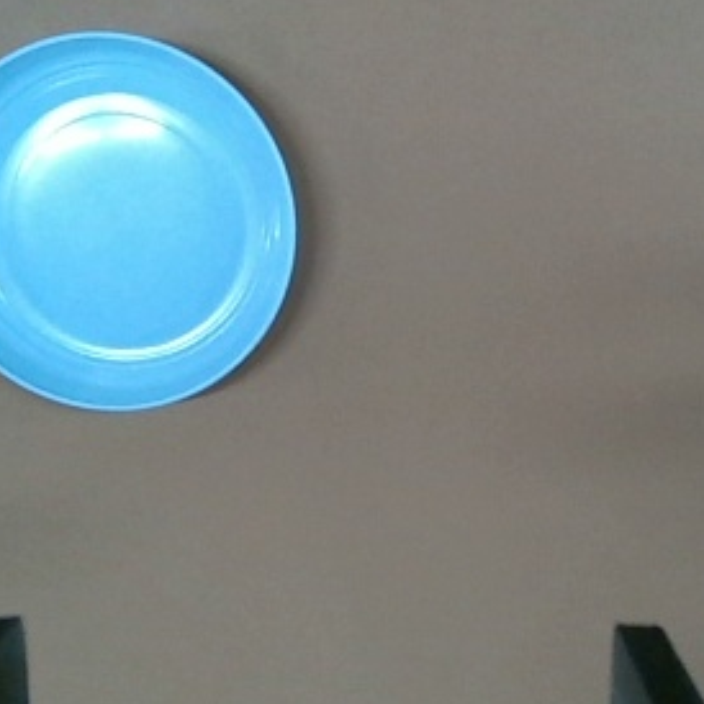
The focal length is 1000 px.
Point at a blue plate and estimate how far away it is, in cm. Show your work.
Pixel: (111, 219)
Edge pixels: (107, 34), (107, 409)
Span in the image = 409 − 34 = 375 px
True span ≈ 19.8 cm
Depth = focal length × true span / span in the image = 1000 × 19.8 / 375 = 52.8 cm
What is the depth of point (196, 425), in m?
0.56
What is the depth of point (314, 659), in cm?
58.0
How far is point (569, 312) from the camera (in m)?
0.54
